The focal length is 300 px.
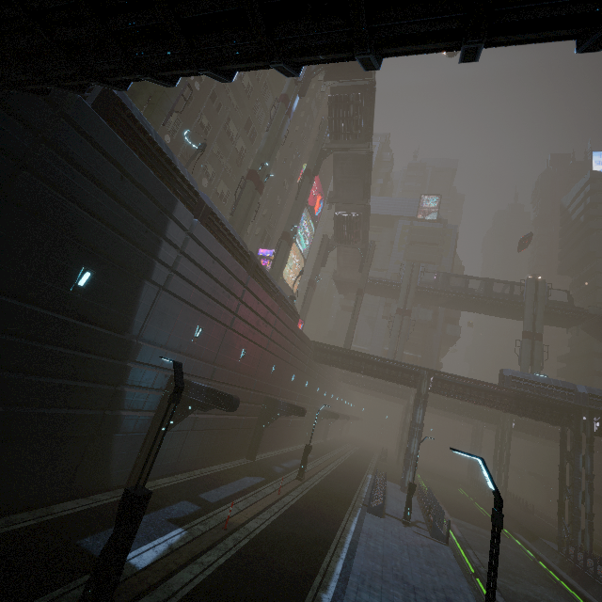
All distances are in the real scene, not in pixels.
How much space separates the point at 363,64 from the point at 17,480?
13917 mm

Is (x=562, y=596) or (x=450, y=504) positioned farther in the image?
(x=450, y=504)

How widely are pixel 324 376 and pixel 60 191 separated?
39.8 metres

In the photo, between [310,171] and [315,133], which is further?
[315,133]

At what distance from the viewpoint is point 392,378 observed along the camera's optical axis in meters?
33.1

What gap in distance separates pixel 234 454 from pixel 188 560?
43.6 feet

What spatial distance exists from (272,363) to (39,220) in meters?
19.5

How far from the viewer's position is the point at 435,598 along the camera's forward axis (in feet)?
38.5

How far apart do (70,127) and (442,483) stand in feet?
207

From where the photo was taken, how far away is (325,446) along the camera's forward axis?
1741 inches

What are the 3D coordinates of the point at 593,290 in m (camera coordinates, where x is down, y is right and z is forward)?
(-1.95, 52.70, 54.31)

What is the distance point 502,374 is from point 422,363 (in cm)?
2564

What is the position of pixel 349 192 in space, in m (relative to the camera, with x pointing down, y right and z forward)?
(-14.78, 6.59, 40.94)

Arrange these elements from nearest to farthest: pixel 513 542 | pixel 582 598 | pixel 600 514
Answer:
pixel 582 598, pixel 513 542, pixel 600 514

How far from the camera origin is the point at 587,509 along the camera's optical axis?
25234 mm

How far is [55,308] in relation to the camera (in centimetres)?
930

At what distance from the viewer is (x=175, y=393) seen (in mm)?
8008

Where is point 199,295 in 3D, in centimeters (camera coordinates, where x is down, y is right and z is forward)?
(-26, -509, 1515)

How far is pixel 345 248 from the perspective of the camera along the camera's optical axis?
4834 centimetres

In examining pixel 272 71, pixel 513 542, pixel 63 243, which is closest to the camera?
pixel 63 243

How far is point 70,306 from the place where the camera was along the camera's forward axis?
9.68 m

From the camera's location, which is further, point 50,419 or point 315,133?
point 315,133

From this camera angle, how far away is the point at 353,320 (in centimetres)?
4169
